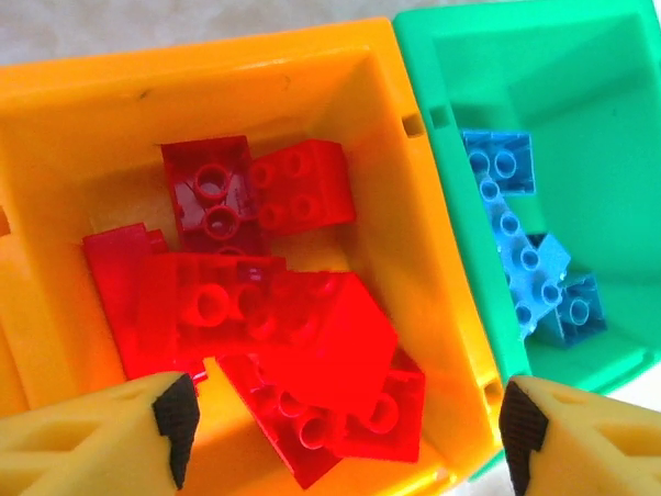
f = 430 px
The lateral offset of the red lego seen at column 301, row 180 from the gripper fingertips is 1.8 centimeters left.
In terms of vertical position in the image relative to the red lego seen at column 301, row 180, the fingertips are further down.
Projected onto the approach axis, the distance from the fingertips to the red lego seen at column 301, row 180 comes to 8.8 centimeters.
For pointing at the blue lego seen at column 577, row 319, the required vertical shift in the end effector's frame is down.
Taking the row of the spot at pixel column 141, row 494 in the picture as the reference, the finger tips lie above it.
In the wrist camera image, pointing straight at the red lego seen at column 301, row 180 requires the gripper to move up.
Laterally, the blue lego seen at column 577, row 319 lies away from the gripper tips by 11.8 centimeters right.
